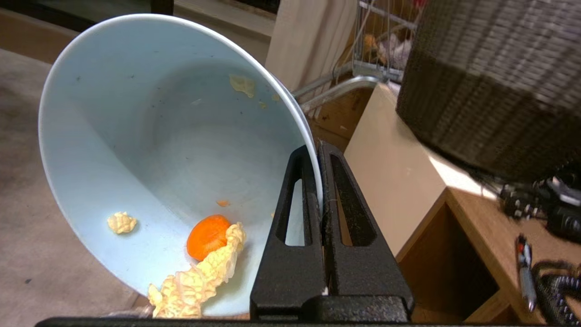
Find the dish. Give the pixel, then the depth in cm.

<158, 136>, 16.5 centimetres

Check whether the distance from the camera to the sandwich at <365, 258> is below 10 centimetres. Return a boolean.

I can't tell, because I don't see any sandwich.

